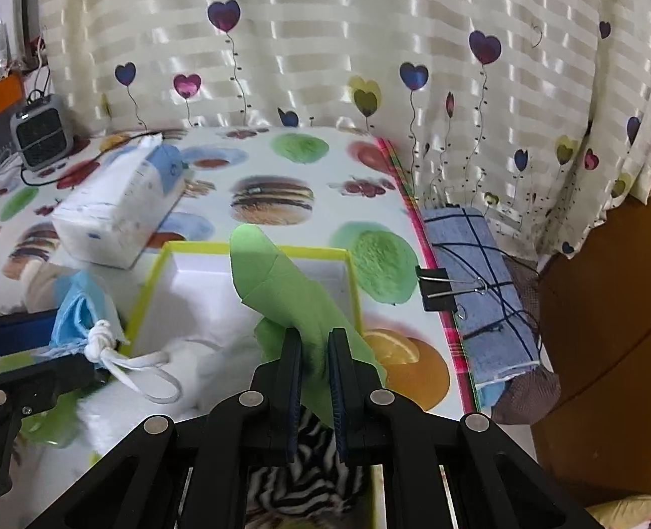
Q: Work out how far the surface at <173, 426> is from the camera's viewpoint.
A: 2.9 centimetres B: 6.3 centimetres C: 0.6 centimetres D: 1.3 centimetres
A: B
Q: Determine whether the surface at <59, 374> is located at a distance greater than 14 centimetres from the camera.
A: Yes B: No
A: B
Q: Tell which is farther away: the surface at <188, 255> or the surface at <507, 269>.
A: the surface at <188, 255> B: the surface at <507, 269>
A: B
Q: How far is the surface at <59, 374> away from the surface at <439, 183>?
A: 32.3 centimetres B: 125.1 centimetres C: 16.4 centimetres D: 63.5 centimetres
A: D
